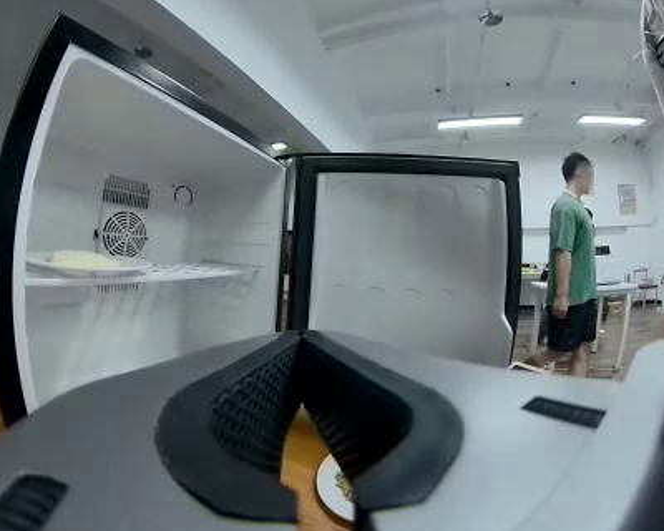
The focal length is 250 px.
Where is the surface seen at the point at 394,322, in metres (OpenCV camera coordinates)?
(0.106, 0.100, 0.439)

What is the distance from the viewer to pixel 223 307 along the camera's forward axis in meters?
0.484

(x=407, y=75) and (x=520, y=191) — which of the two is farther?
(x=407, y=75)

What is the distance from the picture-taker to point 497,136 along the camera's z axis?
3907mm

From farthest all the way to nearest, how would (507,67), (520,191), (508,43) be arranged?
1. (507,67)
2. (508,43)
3. (520,191)

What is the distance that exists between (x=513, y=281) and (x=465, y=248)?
10.8cm

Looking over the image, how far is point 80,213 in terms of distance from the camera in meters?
0.263

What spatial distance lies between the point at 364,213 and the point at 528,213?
5.184 meters

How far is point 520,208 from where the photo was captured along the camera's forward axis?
39.5 cm

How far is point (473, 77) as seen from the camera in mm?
2788

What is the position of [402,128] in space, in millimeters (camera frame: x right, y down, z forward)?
(1431, -2565, 4303)

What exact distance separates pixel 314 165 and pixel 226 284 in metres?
0.290

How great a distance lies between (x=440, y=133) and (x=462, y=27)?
2.388 metres

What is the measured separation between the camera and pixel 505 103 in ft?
10.561

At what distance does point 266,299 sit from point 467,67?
4.038m

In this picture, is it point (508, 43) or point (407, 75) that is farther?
point (407, 75)

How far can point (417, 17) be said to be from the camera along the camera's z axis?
1.838 meters

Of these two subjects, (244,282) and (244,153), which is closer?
(244,153)

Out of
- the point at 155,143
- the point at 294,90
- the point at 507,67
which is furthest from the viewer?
the point at 507,67

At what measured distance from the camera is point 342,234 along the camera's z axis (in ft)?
1.409

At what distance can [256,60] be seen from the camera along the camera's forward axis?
1.332 meters

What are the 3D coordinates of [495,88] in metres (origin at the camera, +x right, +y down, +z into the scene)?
(2.705, -2.598, 3.017)

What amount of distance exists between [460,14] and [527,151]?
328.9 centimetres
